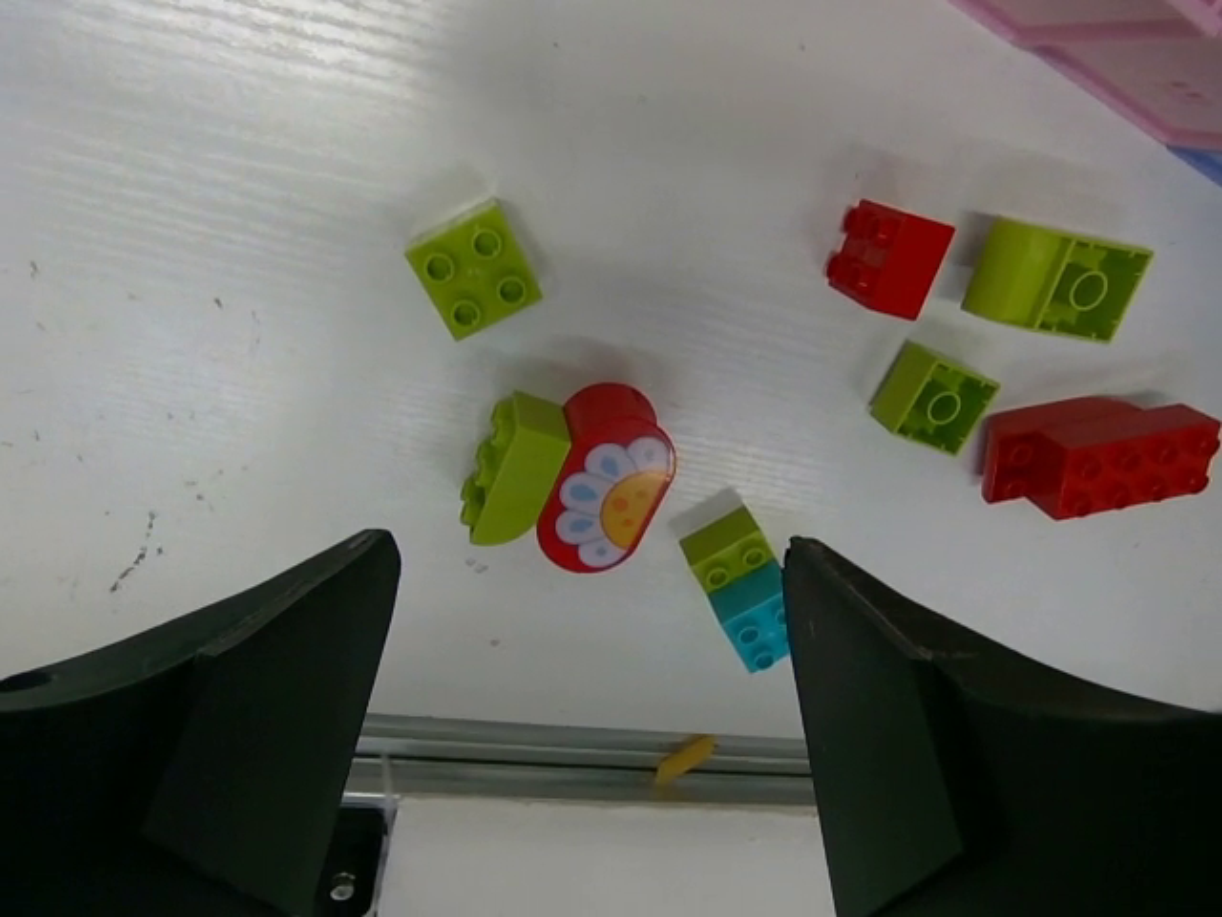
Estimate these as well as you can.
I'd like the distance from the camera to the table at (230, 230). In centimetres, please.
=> Maybe 23.0 centimetres.
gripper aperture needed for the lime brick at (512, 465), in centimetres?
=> The lime brick at (512, 465): about 2.7 centimetres.
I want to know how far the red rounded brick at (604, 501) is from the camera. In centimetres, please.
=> Looks like 26.0 centimetres.
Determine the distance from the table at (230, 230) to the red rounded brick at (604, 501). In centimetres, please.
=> That's roughly 14.6 centimetres.
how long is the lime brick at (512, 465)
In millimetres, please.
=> Around 54 millimetres, longest side.
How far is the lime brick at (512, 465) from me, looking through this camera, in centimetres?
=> Its depth is about 24.8 centimetres.
